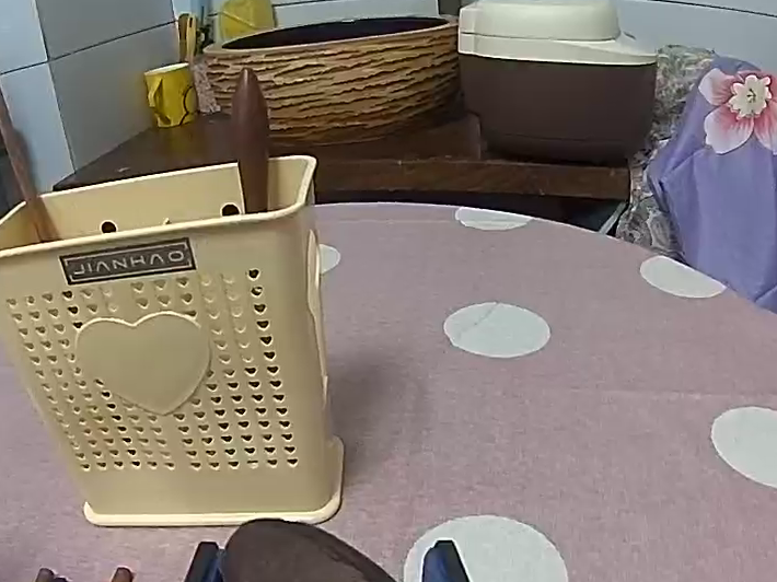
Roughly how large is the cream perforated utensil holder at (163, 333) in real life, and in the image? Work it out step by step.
True size ≈ 16.8 cm
Edge pixels: (135, 178), (168, 524)
Size in pixels = √((168 − 135)² + (524 − 178)²) = 348 px
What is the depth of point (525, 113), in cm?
67.4
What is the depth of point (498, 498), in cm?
31.6
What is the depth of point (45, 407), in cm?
28.8
